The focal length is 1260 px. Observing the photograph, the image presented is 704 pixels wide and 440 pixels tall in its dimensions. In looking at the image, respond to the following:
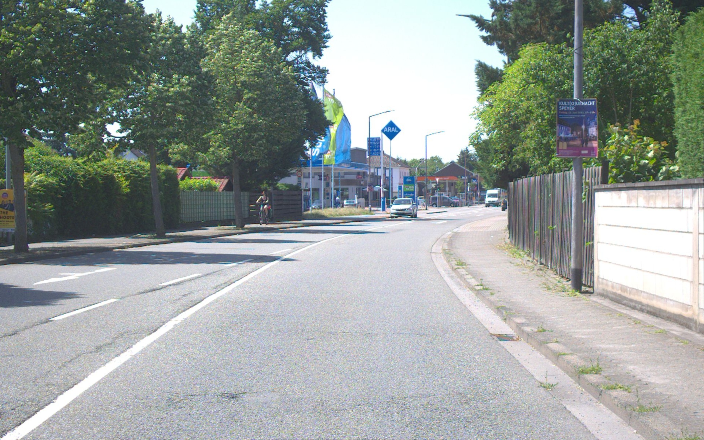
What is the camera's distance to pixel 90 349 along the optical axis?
1240 centimetres

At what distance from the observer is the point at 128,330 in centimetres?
1407

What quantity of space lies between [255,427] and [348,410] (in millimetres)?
978

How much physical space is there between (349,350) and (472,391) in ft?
9.10

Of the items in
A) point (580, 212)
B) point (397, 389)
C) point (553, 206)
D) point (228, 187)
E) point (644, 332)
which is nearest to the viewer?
point (397, 389)

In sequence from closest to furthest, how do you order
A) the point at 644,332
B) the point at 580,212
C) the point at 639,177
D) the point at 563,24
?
the point at 644,332, the point at 639,177, the point at 580,212, the point at 563,24

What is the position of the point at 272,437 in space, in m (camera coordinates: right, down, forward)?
(-0.48, 1.39, 7.93)

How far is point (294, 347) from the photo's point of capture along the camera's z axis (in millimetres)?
12645

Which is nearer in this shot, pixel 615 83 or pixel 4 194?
pixel 615 83

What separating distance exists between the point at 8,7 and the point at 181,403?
71.1ft

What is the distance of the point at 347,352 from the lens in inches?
492

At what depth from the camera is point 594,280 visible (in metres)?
19.6

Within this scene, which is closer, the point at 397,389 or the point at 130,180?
the point at 397,389

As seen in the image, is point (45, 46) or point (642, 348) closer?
point (642, 348)

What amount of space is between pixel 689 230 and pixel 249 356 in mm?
4932

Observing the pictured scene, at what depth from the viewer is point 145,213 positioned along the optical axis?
47.9m

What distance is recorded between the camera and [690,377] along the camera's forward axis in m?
10.1

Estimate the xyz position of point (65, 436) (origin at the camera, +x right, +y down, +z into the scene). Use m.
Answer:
(-1.79, 1.39, 7.94)

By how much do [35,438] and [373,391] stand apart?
293 centimetres

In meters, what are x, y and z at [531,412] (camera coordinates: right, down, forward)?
(1.33, 1.42, 9.14)

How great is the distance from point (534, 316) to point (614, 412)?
6.19 m

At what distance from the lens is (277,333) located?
46.0 ft

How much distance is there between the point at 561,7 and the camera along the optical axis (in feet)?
116
